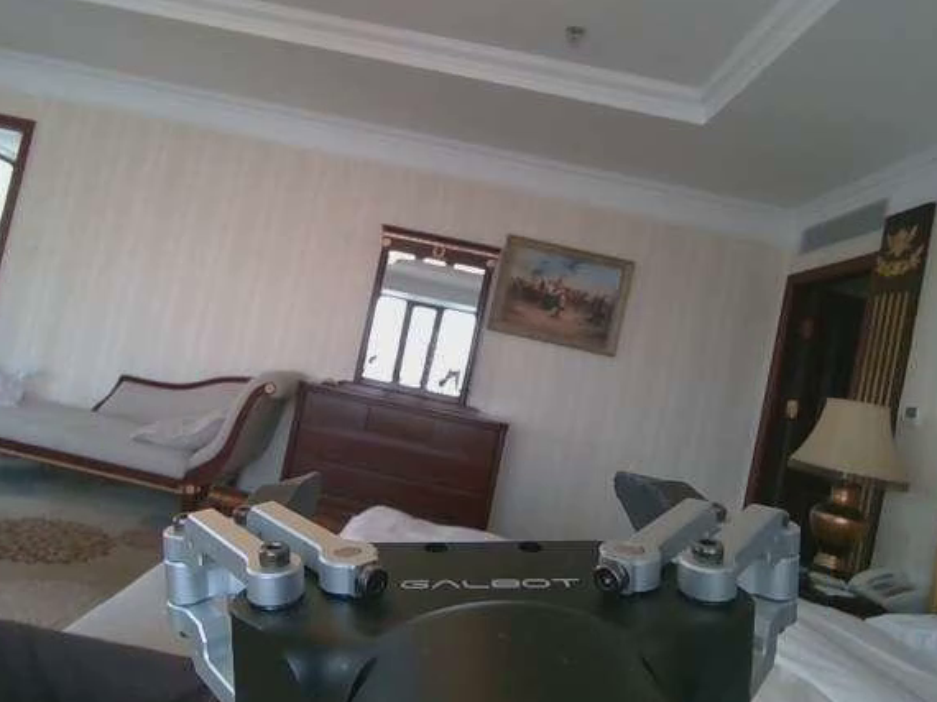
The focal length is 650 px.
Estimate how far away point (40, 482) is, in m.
3.421
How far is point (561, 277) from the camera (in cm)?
392.6
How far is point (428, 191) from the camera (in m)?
3.947
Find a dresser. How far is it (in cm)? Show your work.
Position in the image: (420, 456)
Opposite edges: (287, 443), (494, 485)
Apparent size = sqrt((494 - 287)^2 + (485 - 443)^2) = 211 px
Real size: about 113.4 cm
Distance = focal length * real size / apparent size = 650 * 113.4 / 211 = 349.3 cm
